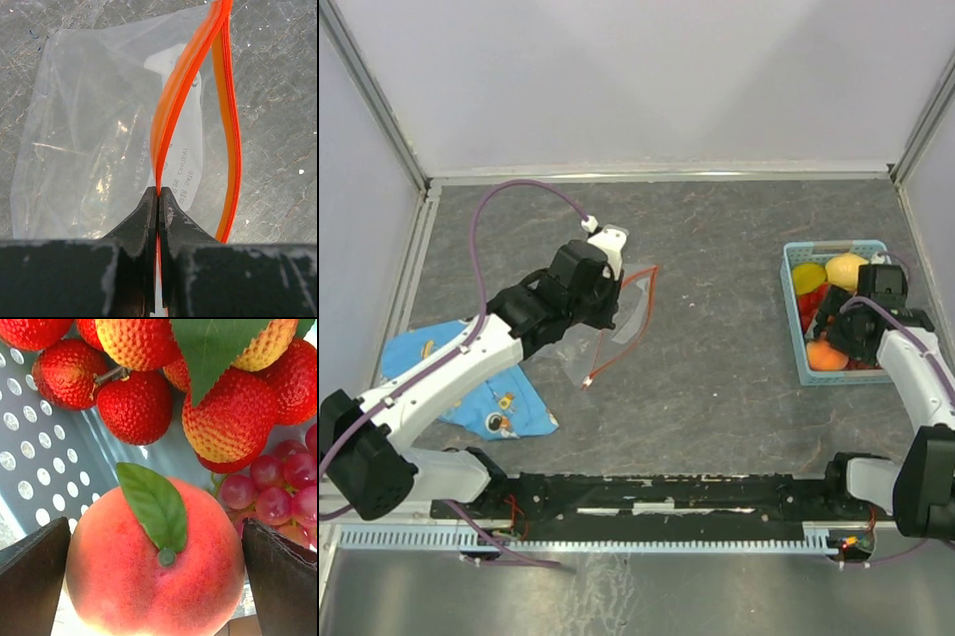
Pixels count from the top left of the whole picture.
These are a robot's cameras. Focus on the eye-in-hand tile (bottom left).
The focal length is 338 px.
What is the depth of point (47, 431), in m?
0.18
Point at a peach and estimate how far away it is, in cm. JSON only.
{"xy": [143, 597], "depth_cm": 11.2}
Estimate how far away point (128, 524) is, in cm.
11.9
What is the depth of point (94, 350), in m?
0.17
